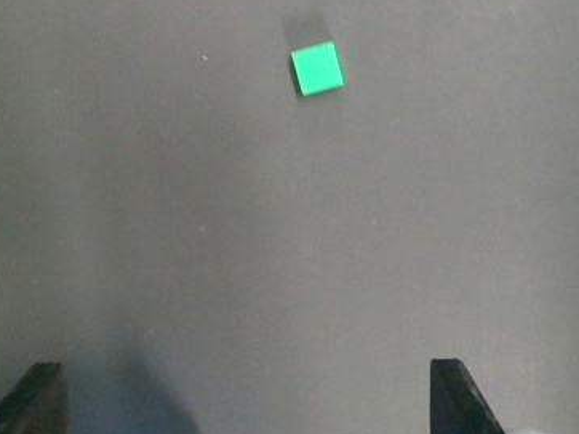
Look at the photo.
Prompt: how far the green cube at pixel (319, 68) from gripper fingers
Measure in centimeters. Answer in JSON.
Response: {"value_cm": 38.2}

